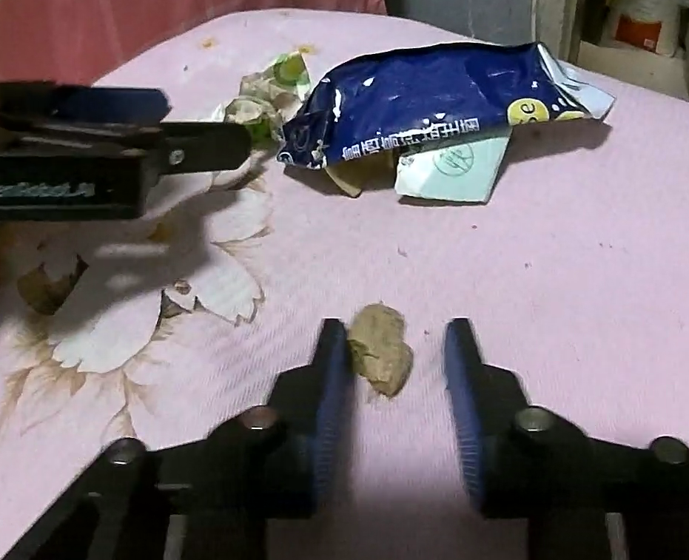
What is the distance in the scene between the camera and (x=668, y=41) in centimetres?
102.7

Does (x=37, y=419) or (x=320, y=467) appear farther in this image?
(x=37, y=419)

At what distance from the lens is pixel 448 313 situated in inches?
5.08

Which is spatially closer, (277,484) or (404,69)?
(277,484)

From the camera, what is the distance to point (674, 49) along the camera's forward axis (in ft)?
3.402

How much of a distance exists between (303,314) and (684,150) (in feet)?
0.559

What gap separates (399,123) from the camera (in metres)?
0.153

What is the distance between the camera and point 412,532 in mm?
91

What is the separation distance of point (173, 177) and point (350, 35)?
13.9cm

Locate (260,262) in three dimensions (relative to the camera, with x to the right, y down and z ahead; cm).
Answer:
(-2.8, -0.5, 14.8)

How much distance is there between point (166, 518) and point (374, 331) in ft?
0.238

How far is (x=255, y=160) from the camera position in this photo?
19.2cm

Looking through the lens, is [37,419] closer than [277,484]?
No

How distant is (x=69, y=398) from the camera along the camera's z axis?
118 millimetres

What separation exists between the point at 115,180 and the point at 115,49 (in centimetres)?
26.6

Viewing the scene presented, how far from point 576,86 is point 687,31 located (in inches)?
57.99

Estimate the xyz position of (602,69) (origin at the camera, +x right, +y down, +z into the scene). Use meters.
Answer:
(0.737, -0.588, 1.053)

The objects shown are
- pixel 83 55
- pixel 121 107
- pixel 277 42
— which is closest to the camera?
pixel 121 107

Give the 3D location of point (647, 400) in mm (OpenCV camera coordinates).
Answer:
(78, 35, 98)

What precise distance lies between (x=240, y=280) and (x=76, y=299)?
0.212ft

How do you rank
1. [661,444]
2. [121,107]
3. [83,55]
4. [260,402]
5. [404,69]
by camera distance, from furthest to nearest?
[83,55], [121,107], [404,69], [260,402], [661,444]

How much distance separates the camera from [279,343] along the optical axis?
0.126 meters

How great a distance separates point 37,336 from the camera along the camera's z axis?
0.135 meters
